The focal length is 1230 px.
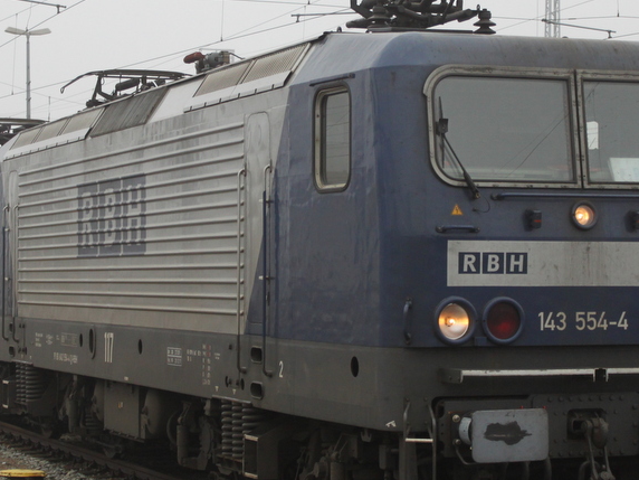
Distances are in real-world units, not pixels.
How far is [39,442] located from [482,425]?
341 inches

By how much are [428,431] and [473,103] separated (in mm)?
2048

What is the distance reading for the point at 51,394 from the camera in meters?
14.6

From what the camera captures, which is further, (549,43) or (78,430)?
(78,430)

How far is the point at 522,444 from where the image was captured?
719cm

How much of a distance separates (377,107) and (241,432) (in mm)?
3065

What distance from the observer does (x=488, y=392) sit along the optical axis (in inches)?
295

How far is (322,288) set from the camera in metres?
8.12

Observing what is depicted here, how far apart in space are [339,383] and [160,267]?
3.27 meters

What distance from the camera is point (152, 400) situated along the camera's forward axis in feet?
37.4

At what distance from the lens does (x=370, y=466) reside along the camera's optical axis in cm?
812

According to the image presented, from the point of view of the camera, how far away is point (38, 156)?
556 inches

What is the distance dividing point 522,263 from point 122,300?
5071 millimetres

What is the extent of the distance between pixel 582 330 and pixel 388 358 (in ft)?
4.14

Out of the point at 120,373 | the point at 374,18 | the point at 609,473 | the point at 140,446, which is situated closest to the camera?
the point at 609,473

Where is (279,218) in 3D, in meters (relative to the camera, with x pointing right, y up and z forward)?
(-0.28, 0.15, 8.65)

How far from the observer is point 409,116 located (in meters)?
7.56

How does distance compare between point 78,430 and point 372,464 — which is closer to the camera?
point 372,464

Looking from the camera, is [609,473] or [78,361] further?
[78,361]

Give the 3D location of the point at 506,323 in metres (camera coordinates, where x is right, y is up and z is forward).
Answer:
(1.14, -0.51, 7.52)

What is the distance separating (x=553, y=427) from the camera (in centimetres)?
753

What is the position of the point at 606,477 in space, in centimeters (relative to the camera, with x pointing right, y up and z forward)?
(171, -141, 737)

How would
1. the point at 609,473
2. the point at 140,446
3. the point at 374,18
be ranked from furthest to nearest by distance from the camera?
the point at 140,446
the point at 374,18
the point at 609,473
